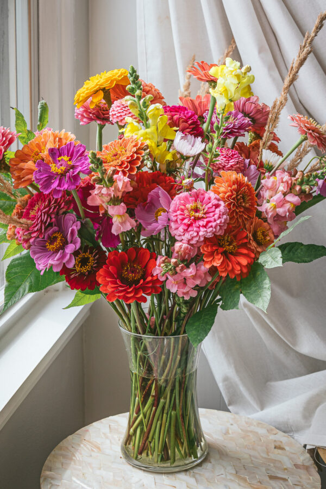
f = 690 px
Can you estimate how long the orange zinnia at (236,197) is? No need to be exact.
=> 3 inches
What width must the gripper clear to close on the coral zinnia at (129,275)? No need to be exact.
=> 3 inches
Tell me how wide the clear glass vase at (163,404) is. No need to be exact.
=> 5 inches
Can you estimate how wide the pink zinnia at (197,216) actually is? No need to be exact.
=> 3 inches
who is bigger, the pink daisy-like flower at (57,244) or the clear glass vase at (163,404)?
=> The clear glass vase
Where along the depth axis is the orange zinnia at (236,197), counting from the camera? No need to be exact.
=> 39 inches
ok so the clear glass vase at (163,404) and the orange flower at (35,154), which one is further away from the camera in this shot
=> The clear glass vase
